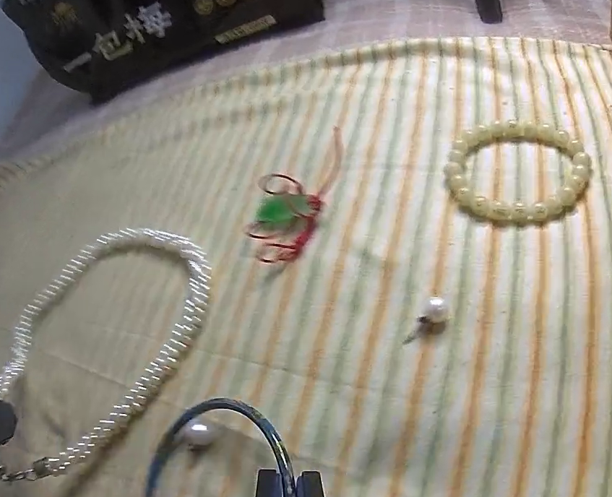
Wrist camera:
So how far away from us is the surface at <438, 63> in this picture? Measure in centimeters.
22.1 cm
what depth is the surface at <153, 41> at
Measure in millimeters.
325 mm
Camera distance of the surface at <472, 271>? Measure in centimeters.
14.8 cm
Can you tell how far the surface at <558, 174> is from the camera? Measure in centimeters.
16.0 cm
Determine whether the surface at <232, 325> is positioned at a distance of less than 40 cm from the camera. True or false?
true
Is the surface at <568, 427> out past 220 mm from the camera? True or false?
false
